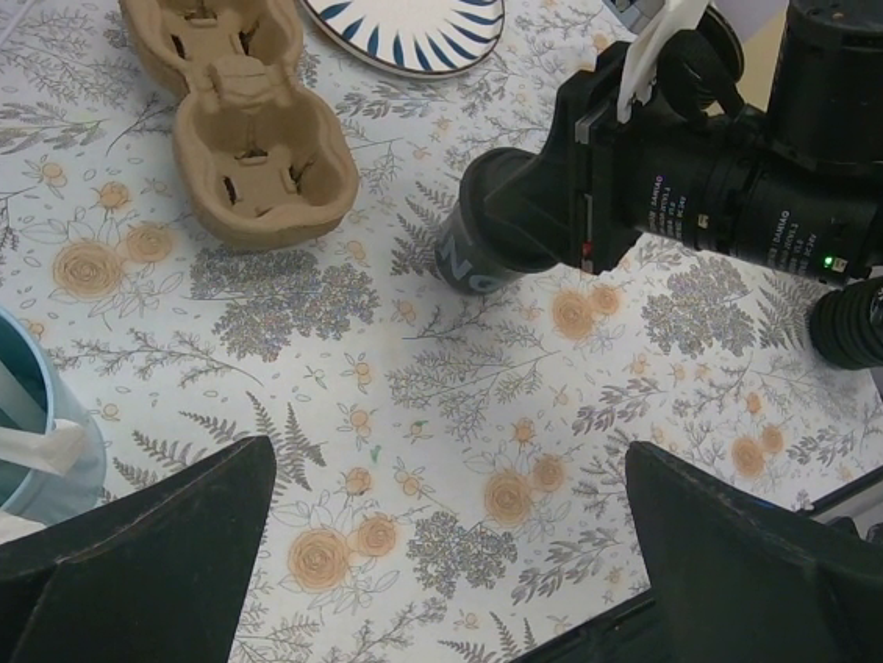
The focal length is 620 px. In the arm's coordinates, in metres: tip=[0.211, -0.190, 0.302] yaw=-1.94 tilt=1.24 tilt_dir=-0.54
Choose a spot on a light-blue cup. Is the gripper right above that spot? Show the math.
Light-blue cup: at (5, 336)
Spot straight below the gripper: (265, 535)
Gap right in the picture ≈ -0.130 m
Gap up in the picture ≈ 0.064 m
Picture right, in the arm's axes = (cos(yaw), sin(yaw)) = (cos(-1.94), sin(-1.94)) = (-0.361, -0.933)
Picture up, in the arm's axes = (-sin(yaw), cos(yaw)) = (0.933, -0.361)
Move = gap right × picture right + gap up × picture up = -0.130 × (-0.361, -0.933) + 0.064 × (0.933, -0.361) = (0.107, 0.098) m
Target = tip + move = (0.211, -0.190) + (0.107, 0.098) = (0.318, -0.092) m
Length of the move = √(0.107² + 0.098²) = 0.145 m
Lined up (within 0.02 m)? 0.145 ≥ 0.02, so no
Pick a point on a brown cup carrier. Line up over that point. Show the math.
Brown cup carrier: at (263, 155)
Spot straight below the gripper: (265, 535)
Gap right in the picture ≈ -0.032 m
Gap up in the picture ≈ 0.258 m
Picture right, in the arm's axes = (cos(yaw), sin(yaw)) = (cos(-1.94), sin(-1.94)) = (-0.361, -0.933)
Picture up, in the arm's axes = (-sin(yaw), cos(yaw)) = (0.933, -0.361)
Move = gap right × picture right + gap up × picture up = -0.032 × (-0.361, -0.933) + 0.258 × (0.933, -0.361) = (0.252, -0.063) m
Target = tip + move = (0.211, -0.190) + (0.252, -0.063) = (0.463, -0.253) m
Length of the move = √(0.252² + (-0.063)²) = 0.260 m
Lined up to begin with (within 0.02 m)? 0.260 ≥ 0.02, so no
